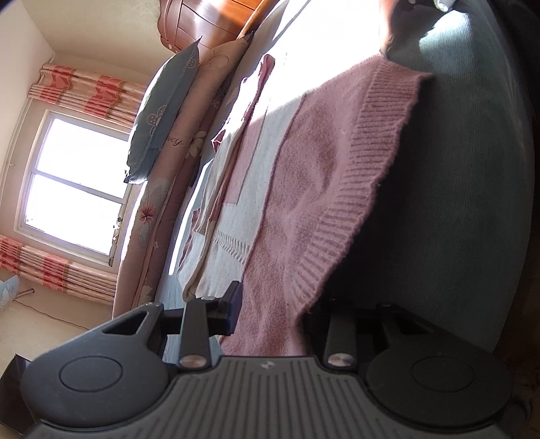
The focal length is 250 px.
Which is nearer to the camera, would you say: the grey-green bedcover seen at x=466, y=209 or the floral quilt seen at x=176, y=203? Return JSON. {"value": "grey-green bedcover"}
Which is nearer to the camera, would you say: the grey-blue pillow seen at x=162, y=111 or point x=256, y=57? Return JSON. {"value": "point x=256, y=57"}
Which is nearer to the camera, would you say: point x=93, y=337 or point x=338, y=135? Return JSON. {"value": "point x=93, y=337"}
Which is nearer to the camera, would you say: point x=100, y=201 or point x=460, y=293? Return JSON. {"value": "point x=460, y=293"}
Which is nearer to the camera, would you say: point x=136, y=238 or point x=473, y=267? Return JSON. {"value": "point x=473, y=267"}
